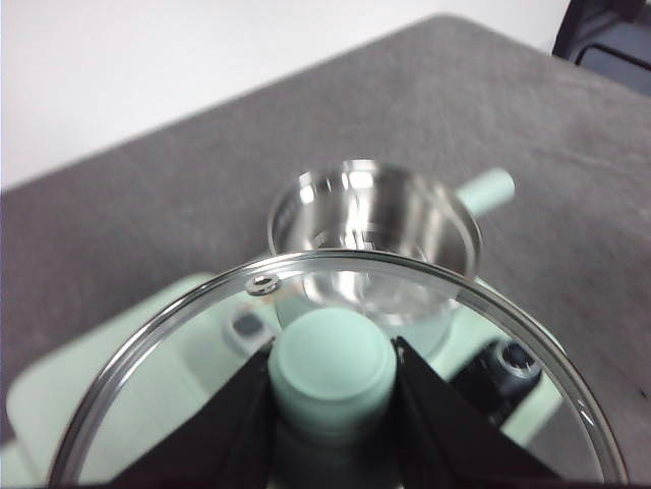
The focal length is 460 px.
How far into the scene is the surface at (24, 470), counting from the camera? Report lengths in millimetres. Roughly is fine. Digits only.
278
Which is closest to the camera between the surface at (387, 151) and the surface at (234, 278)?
surface at (234, 278)
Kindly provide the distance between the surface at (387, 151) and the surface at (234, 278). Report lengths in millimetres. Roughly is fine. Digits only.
483
